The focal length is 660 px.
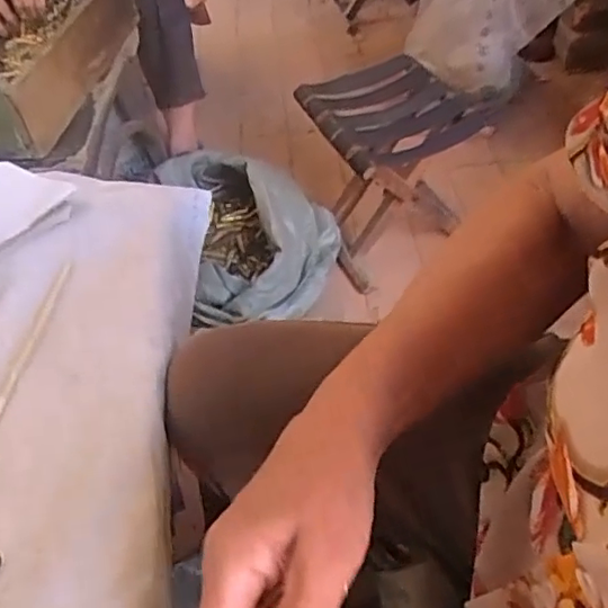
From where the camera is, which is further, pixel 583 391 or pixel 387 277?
pixel 387 277

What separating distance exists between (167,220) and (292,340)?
7.76 inches

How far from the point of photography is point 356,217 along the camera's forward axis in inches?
53.54

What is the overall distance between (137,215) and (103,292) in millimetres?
94

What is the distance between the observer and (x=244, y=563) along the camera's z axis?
0.276 m

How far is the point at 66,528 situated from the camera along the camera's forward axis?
38.4 centimetres

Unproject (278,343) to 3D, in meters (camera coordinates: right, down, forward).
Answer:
(-0.017, 0.027, 0.457)

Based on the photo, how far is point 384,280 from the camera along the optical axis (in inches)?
50.35

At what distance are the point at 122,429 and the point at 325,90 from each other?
0.936m

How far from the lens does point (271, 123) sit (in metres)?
1.825

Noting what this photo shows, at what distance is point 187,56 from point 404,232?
58.0 centimetres

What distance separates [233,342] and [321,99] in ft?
2.742

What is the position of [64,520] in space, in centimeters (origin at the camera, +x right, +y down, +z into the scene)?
(-13.9, 12.6, 38.7)

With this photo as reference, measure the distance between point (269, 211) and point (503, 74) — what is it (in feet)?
2.214

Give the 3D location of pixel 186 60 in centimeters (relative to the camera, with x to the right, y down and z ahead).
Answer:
(-24.3, -50.3, 137.3)

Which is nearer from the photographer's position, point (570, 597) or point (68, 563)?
point (570, 597)

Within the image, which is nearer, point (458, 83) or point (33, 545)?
point (33, 545)

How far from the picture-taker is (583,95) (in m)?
1.628

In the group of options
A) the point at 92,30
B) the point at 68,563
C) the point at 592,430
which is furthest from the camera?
the point at 92,30

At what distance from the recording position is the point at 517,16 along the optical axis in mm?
1387

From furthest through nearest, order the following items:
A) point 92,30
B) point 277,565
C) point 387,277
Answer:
point 387,277 > point 92,30 > point 277,565

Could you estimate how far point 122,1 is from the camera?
1144 mm

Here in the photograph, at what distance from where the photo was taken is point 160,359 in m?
0.461
